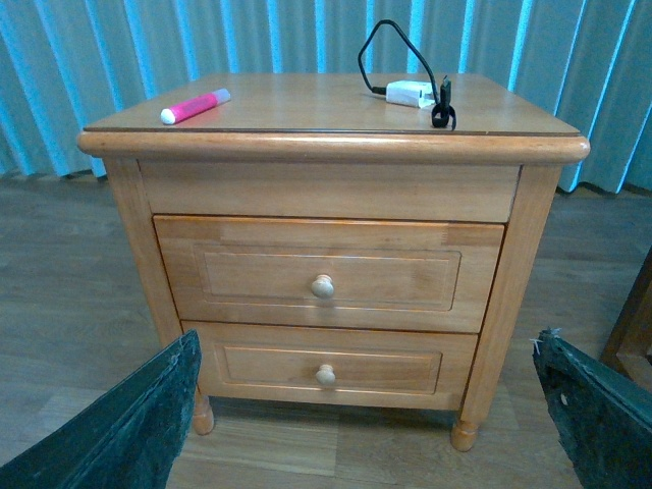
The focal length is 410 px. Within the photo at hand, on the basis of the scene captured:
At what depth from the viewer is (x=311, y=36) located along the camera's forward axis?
1.351 metres

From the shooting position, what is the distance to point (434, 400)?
1.851 feet

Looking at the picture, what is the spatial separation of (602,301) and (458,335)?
0.665 metres

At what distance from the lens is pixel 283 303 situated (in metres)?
0.486

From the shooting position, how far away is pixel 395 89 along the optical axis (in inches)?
18.61

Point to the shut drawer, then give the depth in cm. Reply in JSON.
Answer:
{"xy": [256, 280], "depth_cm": 47.1}

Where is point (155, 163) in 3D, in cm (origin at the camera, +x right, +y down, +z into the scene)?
(-17.3, -8.7, 40.7)

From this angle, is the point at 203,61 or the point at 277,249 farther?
the point at 203,61

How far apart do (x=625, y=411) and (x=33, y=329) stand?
109.1 cm

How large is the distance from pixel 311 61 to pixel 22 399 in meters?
1.239

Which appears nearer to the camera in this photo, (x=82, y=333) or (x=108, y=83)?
(x=82, y=333)

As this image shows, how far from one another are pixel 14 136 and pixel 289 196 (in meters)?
1.793

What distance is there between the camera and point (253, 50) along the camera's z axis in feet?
4.568

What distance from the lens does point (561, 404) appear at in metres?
0.089

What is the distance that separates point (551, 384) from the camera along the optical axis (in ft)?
0.304

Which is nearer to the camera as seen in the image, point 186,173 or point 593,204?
point 186,173

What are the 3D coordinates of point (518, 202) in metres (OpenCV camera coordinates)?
(0.187, -0.046, 0.396)

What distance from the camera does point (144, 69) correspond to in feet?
4.759
